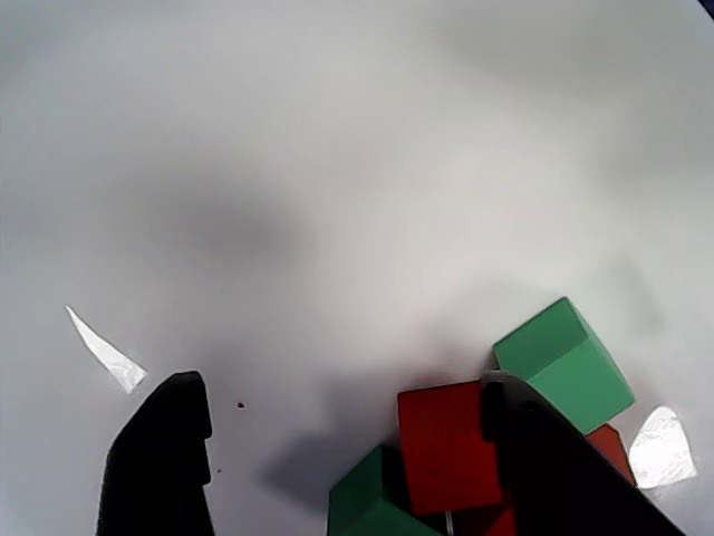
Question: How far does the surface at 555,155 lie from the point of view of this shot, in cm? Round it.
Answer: 13 cm.

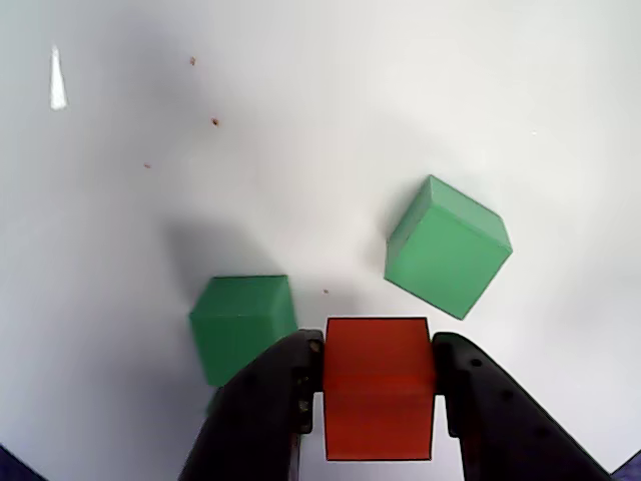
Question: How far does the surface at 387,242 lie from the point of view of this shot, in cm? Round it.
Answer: 15 cm.

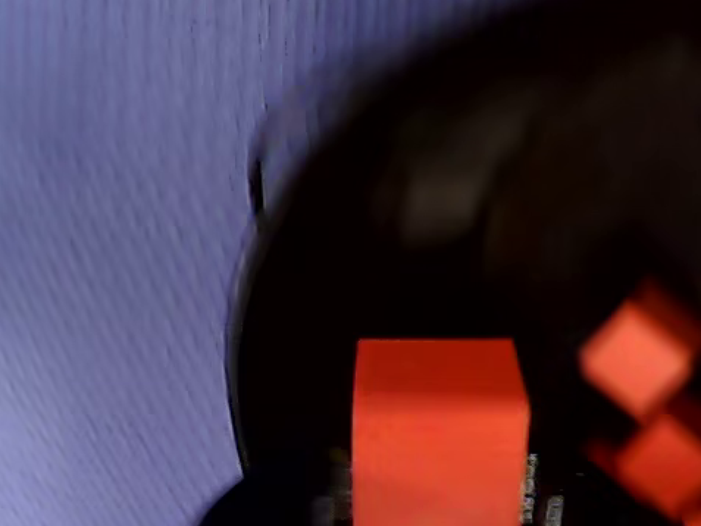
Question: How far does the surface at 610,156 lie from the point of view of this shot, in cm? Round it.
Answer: 22 cm.

